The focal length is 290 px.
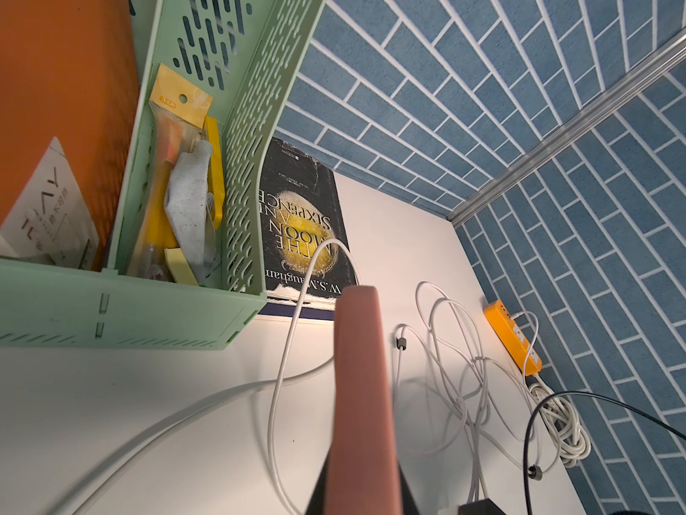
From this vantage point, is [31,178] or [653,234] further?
[653,234]

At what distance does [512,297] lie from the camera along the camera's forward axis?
681 millimetres

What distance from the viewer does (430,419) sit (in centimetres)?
35.6

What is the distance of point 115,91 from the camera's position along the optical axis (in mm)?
232

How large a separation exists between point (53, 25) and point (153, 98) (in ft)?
0.52

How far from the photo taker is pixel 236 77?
1.053 feet

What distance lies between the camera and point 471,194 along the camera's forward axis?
74.3cm

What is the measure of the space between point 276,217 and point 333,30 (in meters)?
0.22

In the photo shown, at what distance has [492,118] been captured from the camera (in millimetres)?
541

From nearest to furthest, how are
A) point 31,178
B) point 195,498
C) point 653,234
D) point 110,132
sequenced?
point 31,178 < point 195,498 < point 110,132 < point 653,234

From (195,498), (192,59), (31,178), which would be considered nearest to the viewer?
(31,178)

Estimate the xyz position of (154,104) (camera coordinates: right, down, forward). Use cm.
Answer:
(-18.6, -14.1, 30.8)

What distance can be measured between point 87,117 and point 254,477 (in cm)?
25.3

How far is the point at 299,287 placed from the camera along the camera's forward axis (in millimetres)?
293

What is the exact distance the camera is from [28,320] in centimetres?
16.1

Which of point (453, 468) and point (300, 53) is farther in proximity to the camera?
point (453, 468)

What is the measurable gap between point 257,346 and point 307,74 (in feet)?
1.07

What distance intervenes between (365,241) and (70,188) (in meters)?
0.35

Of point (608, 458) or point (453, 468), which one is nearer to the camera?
point (453, 468)

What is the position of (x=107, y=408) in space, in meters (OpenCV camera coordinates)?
(-0.151, 0.091, 0.189)

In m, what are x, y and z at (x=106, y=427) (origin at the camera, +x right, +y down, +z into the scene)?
(-0.148, 0.100, 0.185)

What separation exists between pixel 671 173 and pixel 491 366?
46.3 cm

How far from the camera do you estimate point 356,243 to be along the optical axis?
443mm
